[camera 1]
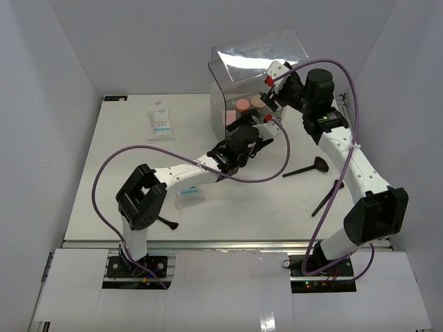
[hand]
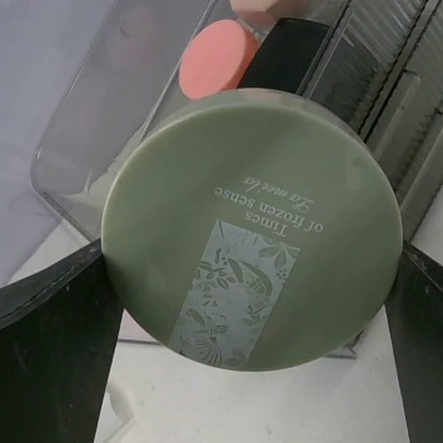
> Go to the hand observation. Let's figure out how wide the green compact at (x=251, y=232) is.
0.075 m
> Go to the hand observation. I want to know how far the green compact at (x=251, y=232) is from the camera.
0.120 m
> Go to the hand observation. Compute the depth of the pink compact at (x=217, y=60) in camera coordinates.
0.297 m
